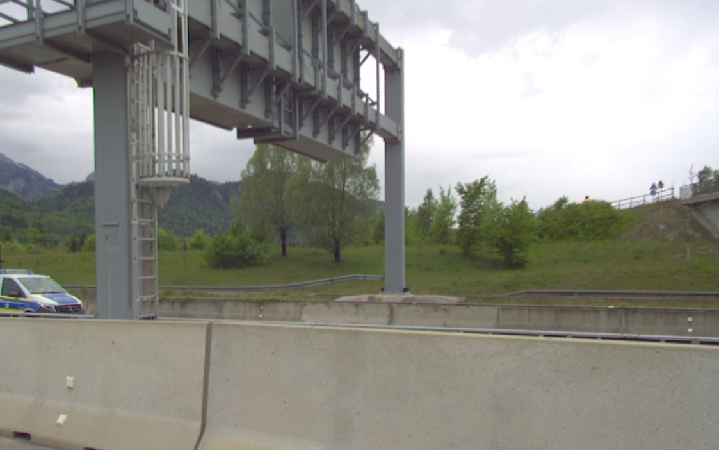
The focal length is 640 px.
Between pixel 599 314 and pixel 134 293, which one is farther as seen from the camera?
pixel 599 314

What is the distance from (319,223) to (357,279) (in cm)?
761

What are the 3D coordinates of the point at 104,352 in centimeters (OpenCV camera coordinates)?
(-229, 111, 546)

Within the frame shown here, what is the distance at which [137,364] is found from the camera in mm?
5182

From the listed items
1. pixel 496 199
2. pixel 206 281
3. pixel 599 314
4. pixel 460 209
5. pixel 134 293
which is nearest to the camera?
pixel 134 293

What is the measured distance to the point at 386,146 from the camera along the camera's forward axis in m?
23.6

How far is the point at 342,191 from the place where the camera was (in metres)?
52.5

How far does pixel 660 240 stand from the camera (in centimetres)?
5759

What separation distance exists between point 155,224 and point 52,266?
198 feet

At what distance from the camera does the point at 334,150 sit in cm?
1941

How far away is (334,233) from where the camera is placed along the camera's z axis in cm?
4950

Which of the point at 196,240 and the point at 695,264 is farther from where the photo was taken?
the point at 196,240

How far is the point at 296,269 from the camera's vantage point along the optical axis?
52.1 m

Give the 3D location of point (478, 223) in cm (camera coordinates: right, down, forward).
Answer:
(955, -8, 5414)

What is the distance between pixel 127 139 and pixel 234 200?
164 ft

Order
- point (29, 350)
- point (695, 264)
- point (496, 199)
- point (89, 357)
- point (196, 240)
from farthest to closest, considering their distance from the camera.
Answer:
point (196, 240)
point (496, 199)
point (695, 264)
point (29, 350)
point (89, 357)

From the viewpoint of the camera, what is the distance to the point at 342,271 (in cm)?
5034

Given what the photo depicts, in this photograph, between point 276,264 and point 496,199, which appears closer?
point 276,264

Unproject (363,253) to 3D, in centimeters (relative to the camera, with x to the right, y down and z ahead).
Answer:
(27, 259, 5937)

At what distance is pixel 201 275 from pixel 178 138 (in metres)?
44.6

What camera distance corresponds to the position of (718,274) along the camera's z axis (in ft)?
142

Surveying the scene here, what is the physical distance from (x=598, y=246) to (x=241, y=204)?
30.7 m

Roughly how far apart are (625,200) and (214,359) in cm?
7431
